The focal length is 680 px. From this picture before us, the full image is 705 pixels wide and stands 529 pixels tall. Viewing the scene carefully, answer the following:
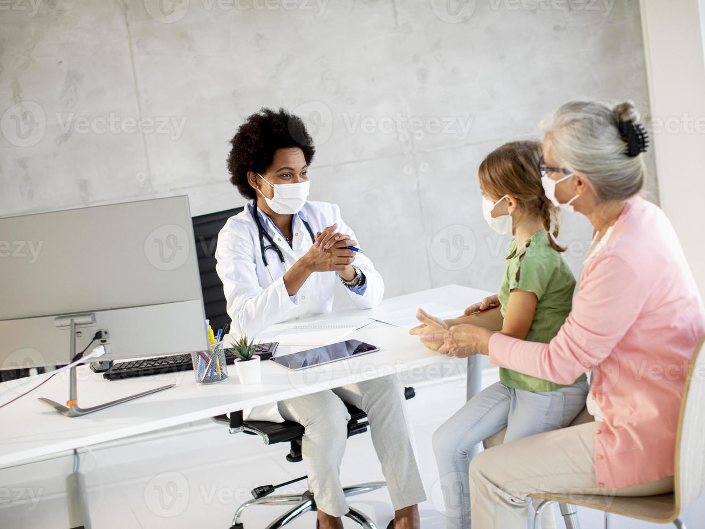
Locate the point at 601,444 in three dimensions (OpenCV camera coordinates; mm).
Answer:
(562, 406, 1537)

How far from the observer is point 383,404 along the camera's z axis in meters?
2.25

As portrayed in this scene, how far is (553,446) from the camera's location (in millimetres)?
1622

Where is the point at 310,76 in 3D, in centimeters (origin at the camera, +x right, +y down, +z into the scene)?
(-23, -104, 375)

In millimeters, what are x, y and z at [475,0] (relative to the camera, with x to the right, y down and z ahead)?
(704, -1510, 3894)

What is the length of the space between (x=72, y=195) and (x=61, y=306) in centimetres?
197

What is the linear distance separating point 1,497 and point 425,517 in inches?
88.7

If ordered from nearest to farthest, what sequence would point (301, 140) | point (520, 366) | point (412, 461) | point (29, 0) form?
point (520, 366) < point (412, 461) < point (301, 140) < point (29, 0)

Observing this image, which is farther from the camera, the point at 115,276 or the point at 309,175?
the point at 309,175

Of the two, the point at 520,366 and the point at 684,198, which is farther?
the point at 684,198

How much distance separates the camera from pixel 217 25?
3.64m

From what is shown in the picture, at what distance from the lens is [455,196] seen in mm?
3993

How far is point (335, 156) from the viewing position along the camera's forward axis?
383 cm

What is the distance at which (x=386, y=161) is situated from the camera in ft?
12.8

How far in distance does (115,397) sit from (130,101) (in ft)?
7.15

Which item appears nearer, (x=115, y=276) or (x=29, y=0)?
(x=115, y=276)

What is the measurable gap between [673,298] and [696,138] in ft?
8.62

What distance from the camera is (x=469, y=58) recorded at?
3.92 m

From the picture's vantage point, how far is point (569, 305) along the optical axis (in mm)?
1838

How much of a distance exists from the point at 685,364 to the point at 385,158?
2591mm

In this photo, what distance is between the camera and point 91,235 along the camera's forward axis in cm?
180

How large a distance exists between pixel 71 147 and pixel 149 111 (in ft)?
1.47

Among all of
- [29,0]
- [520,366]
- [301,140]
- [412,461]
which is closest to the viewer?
[520,366]
